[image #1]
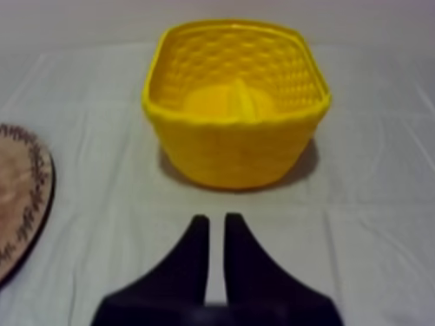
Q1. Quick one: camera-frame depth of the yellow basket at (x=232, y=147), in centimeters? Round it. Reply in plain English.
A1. From the lens, the yellow basket at (x=232, y=147) is about 30 centimetres away.

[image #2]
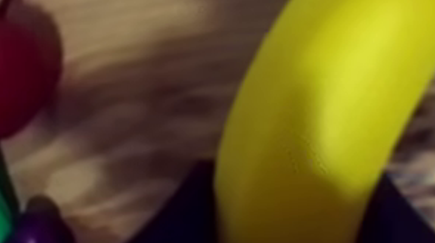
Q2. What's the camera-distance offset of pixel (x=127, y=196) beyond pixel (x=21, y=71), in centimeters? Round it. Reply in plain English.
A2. Depth-wise, pixel (x=127, y=196) exceeds pixel (x=21, y=71) by 4 centimetres.

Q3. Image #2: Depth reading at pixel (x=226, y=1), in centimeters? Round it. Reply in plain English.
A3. The distance from the camera to pixel (x=226, y=1) is 20 centimetres.

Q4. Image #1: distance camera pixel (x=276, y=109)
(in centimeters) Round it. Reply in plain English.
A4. Looking through the camera, pixel (x=276, y=109) is about 44 centimetres away.

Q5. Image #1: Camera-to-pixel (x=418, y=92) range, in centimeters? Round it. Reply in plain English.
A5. Seen from the camera, pixel (x=418, y=92) lies at a depth of 50 centimetres.

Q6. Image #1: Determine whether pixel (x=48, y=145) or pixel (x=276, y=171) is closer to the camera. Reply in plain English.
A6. Measured from the camera, the closer of pixel (x=48, y=145) and pixel (x=276, y=171) is pixel (x=276, y=171).

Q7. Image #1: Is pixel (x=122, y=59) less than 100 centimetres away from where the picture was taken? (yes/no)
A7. Yes.

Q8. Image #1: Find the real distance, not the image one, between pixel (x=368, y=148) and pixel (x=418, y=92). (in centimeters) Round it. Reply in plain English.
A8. The distance separating pixel (x=368, y=148) and pixel (x=418, y=92) is roughly 21 centimetres.

